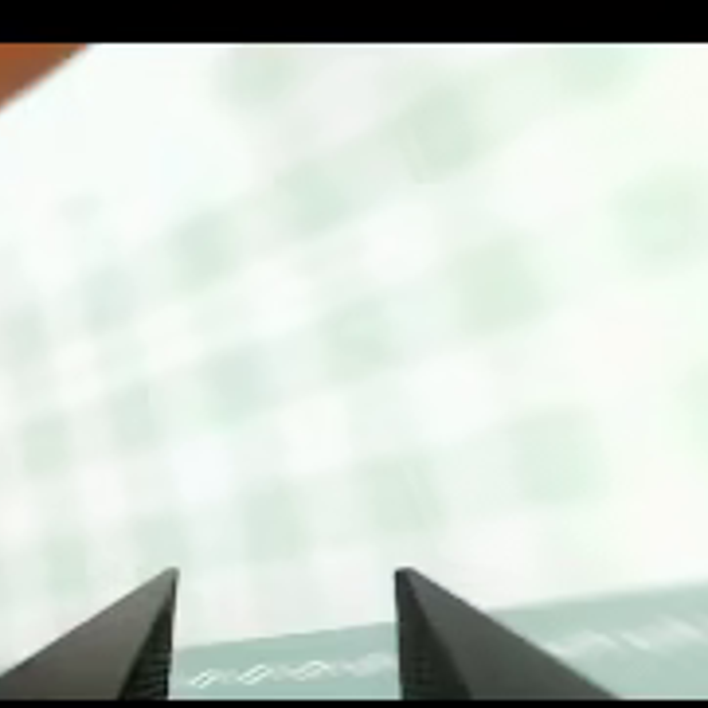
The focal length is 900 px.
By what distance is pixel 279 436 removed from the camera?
0.472 metres

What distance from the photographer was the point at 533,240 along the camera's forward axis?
1.373 ft

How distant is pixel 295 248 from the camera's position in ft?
1.573

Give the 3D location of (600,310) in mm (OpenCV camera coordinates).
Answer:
(106, -18, 401)

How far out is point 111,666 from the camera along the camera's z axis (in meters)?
0.136

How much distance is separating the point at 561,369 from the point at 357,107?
0.171 meters

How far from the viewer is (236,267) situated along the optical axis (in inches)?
19.55

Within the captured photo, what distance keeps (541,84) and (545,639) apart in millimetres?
249

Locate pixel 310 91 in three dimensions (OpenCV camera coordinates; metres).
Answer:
(-0.023, -0.137, 0.482)

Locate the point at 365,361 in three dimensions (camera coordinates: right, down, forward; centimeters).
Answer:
(0.6, 0.4, 45.4)

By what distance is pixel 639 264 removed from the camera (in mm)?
396

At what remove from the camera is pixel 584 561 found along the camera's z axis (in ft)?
1.285

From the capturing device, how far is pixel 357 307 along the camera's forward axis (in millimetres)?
459

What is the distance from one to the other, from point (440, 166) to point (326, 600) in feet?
0.728

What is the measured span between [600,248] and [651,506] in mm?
113

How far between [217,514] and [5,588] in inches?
7.12

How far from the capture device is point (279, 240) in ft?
1.589

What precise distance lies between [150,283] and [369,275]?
0.144 m
